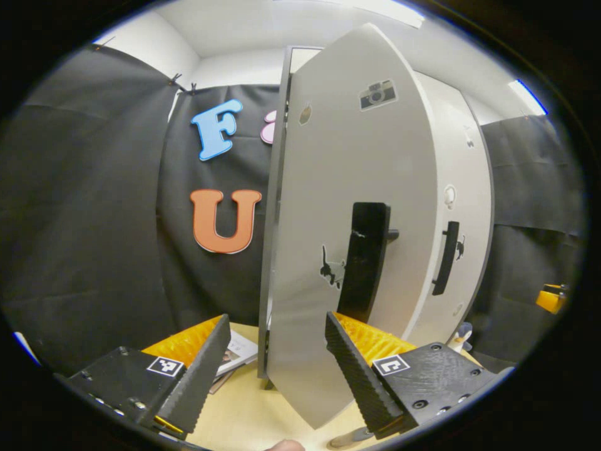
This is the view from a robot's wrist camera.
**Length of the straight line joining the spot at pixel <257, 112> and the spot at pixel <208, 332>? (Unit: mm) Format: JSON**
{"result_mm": 958}

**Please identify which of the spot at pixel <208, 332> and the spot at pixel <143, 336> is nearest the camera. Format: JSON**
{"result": "spot at pixel <208, 332>"}

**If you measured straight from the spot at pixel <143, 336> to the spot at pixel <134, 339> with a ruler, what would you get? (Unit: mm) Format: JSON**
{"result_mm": 52}

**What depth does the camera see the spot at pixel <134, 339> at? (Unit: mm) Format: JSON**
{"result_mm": 503}

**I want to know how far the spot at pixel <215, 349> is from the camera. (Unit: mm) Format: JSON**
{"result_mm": 93}

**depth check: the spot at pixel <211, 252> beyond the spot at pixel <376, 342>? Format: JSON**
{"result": true}

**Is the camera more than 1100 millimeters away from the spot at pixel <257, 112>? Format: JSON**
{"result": false}

